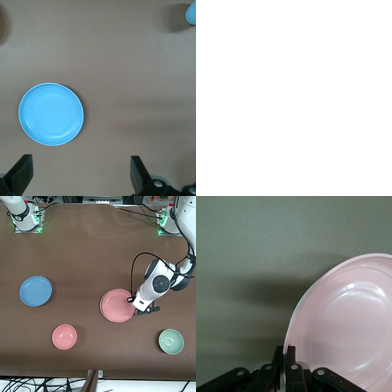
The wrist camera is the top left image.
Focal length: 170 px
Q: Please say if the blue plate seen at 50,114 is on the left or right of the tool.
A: left
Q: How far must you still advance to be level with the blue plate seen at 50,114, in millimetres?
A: 362mm
